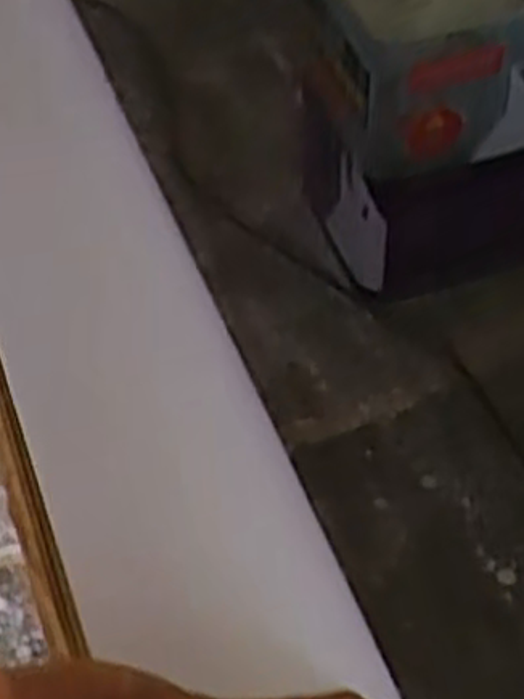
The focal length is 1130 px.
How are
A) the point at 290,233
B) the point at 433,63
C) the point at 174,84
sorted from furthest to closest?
the point at 174,84 → the point at 290,233 → the point at 433,63

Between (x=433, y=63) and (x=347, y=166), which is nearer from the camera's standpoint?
(x=433, y=63)

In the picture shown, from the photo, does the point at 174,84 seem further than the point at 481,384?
Yes

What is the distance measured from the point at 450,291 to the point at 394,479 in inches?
8.26

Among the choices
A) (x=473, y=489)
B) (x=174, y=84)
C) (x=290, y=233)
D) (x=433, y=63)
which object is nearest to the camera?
(x=433, y=63)

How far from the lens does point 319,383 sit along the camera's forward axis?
116.0 cm

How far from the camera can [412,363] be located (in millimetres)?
1165

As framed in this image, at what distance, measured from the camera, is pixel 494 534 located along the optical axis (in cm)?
107.0

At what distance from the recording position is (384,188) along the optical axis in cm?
110.0

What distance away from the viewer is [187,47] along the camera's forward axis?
145.7cm

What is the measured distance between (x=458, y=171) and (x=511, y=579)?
1.255ft

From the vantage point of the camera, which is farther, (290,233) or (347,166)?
(290,233)

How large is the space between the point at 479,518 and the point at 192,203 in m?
0.485

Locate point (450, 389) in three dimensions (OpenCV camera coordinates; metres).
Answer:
(0.190, 0.041, 1.155)

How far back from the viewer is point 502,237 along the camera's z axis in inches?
45.55

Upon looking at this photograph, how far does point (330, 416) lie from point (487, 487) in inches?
6.60

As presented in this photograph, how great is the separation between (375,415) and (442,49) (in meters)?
0.358

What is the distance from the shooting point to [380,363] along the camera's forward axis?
1.167 meters

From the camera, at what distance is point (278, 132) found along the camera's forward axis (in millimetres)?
1429

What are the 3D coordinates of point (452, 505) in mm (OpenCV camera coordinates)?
(182, 149, 1087)

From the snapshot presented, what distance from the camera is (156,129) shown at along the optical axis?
142.7cm

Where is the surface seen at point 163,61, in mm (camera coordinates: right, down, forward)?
(-125, -361, 1455)

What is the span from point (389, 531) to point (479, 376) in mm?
191
